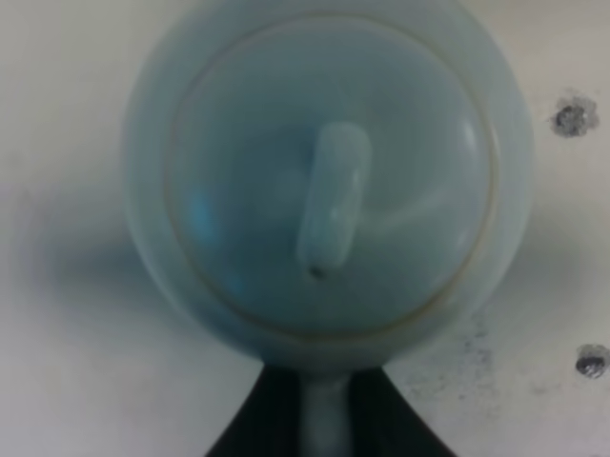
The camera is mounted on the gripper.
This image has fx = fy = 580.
Tell me the distance from the viewpoint to pixel x=483, y=106.
Answer:
around 5.9 in
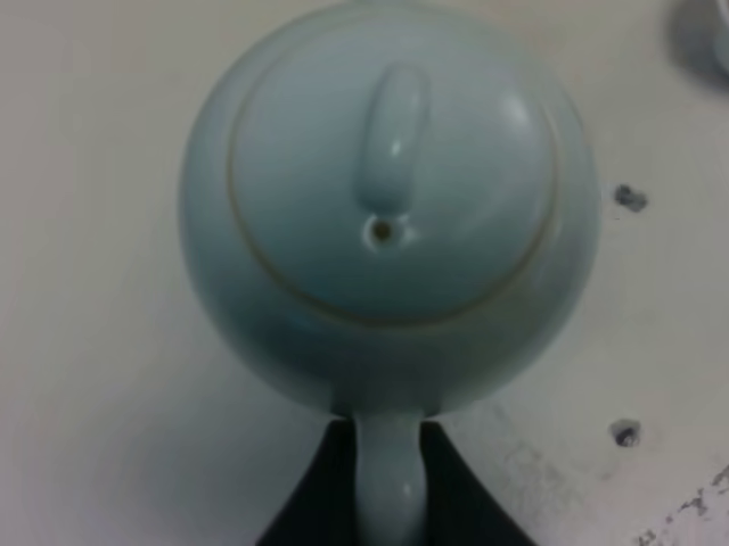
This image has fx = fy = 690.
Tell me the distance from the viewpoint to pixel x=710, y=482.
Answer:
around 9.9 in
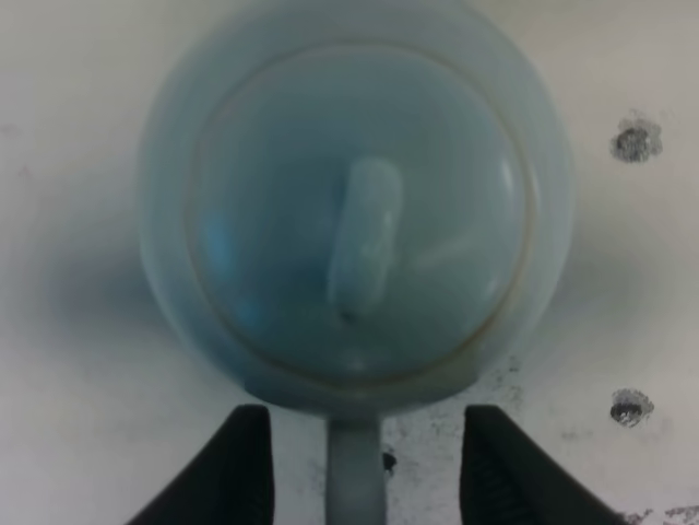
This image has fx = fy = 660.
Tell me the distance from the viewpoint to pixel x=353, y=393.
Answer:
around 3.8 in
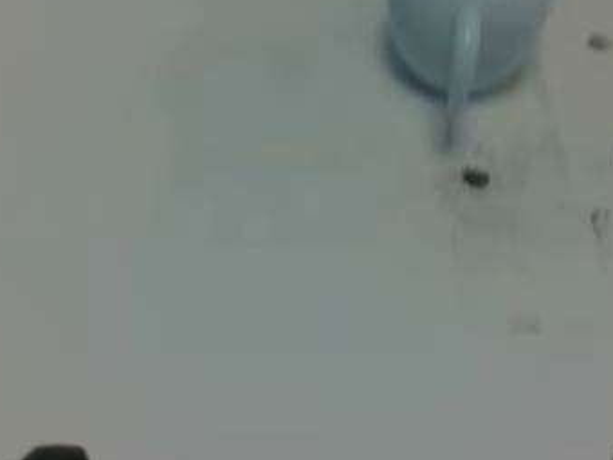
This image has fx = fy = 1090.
Tell me the distance from the viewpoint to pixel x=520, y=280.
Answer:
around 16.8 in
